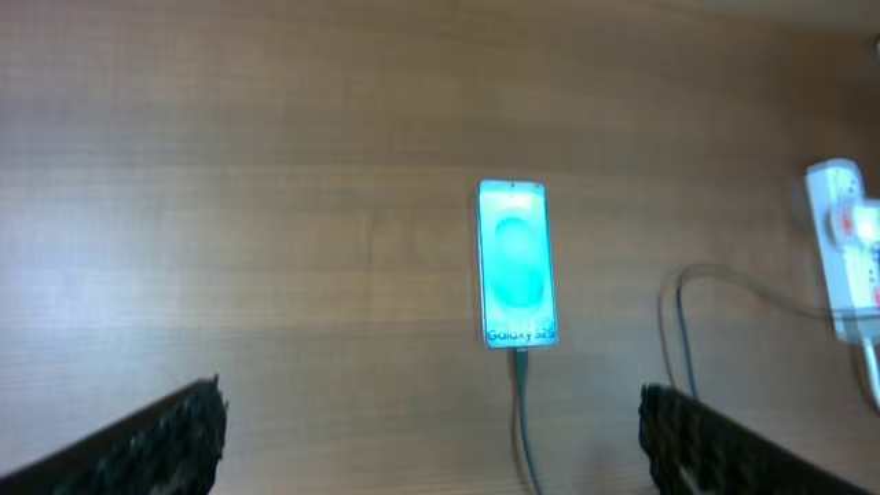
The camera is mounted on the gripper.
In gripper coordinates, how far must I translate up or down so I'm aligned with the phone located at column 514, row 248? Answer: 4.3 inches down.
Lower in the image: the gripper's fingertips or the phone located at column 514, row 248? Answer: The gripper's fingertips.
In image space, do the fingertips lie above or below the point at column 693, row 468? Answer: Above.
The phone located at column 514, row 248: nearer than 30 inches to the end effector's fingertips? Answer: Yes.
